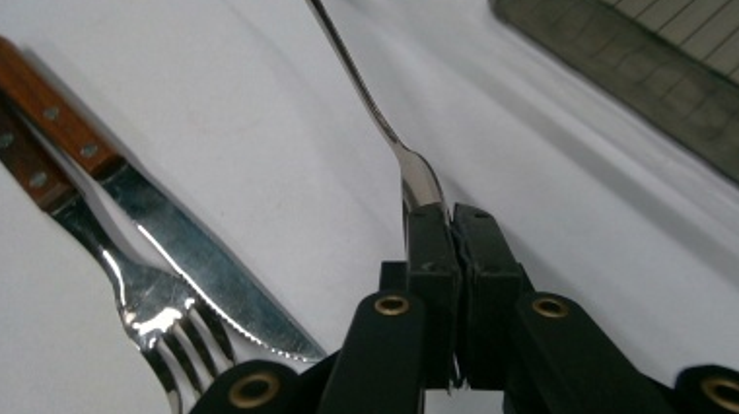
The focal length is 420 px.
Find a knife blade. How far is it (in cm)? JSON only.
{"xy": [220, 278], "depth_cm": 13.9}
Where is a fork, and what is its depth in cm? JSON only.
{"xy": [174, 327], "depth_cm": 13.3}
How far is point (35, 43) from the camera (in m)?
0.195
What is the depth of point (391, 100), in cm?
16.4
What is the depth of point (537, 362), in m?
0.060
